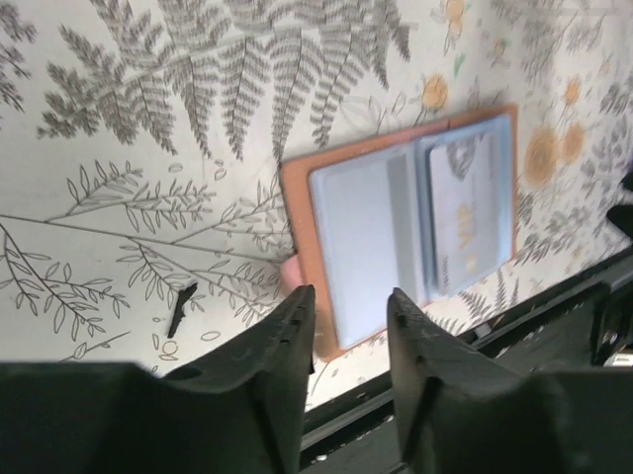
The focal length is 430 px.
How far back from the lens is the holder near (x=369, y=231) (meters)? 0.211 meters
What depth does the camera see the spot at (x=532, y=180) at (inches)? 11.1 inches
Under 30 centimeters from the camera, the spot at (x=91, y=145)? yes
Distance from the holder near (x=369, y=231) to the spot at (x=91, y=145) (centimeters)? 12.3 centimeters
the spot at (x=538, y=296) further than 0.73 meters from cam no
